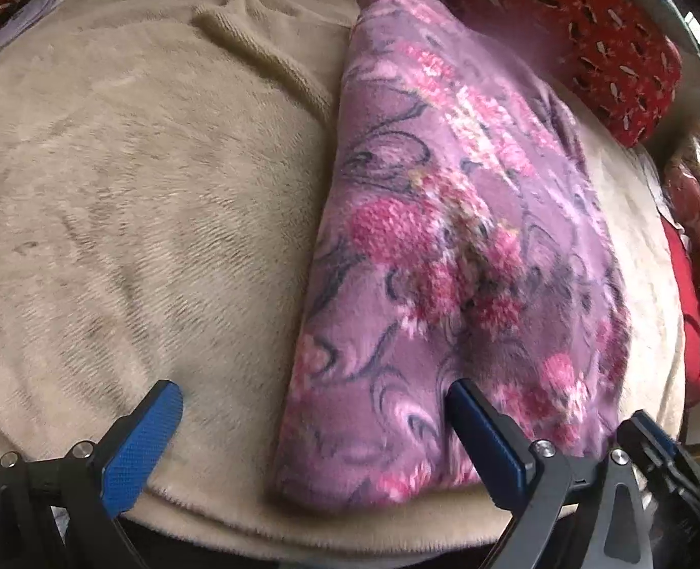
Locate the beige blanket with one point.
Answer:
[126, 187]

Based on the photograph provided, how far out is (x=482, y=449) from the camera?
0.250 ft

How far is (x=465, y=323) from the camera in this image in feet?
0.33

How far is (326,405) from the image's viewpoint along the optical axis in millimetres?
78

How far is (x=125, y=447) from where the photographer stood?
55 mm

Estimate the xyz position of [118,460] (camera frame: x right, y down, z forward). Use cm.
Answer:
(-5.4, 4.2, 5.0)

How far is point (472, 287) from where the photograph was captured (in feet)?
0.33

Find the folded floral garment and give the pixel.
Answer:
[457, 263]

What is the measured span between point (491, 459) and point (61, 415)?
14.5cm

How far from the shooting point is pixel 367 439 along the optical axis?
0.07 metres

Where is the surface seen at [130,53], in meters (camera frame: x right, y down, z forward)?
(-0.117, -0.131, 0.106)

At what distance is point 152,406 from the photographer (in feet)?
0.25

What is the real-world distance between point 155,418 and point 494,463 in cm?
9.8

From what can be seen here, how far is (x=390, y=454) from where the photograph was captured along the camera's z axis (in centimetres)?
7.5

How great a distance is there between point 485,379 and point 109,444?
11.7 cm
